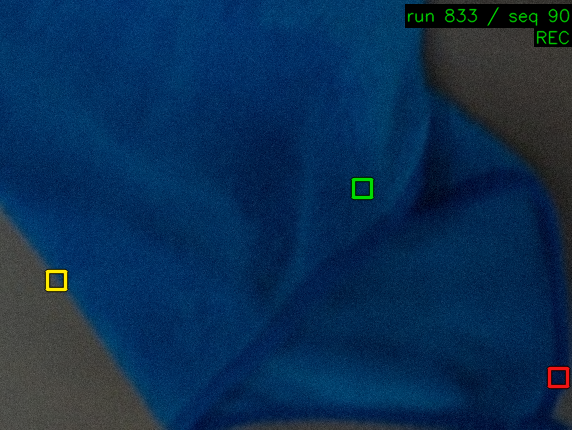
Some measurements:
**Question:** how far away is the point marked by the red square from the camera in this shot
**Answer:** The camera's distance to the point marked by the red square comes out to 7.6 inches.

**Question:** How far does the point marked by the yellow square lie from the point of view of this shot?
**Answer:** The point marked by the yellow square sits 9.9 inches from the camera.

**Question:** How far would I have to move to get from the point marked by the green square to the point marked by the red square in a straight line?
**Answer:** The real-world distance between the point marked by the green square and the point marked by the red square is approximately 2.7 inches.

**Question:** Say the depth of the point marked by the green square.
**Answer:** Along the camera's viewing axis, the point marked by the green square is 6.8 inches out.

